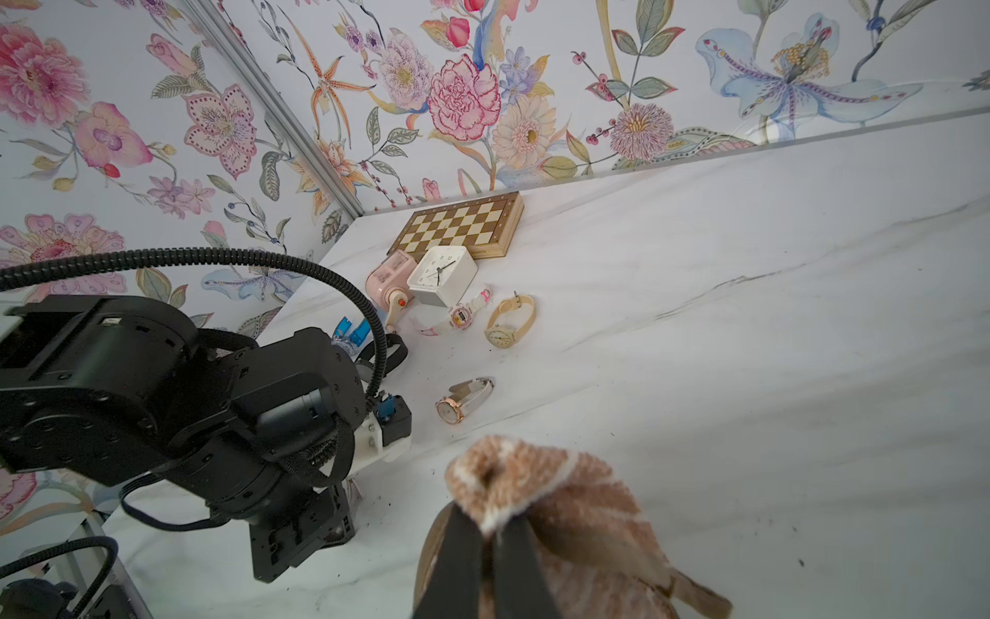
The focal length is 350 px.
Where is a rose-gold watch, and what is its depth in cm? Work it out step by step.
Pixel: (460, 401)
Opposite edges: (442, 419), (484, 377)
Span in pixels = √((484 - 442)² + (419 - 377)²) = 59 px
Real span ≈ 6.5 cm
Distance from the camera = focal length · real span / span in pixels = 350 · 6.5 / 59 = 38.6 cm
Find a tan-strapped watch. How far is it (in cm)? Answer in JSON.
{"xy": [509, 322], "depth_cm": 44.7}
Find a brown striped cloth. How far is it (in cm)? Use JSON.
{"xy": [563, 498], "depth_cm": 8.2}
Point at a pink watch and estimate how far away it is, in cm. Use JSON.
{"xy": [460, 316], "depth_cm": 46.9}
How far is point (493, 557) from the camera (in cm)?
7.1
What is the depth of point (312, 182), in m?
0.894
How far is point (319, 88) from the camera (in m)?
0.738
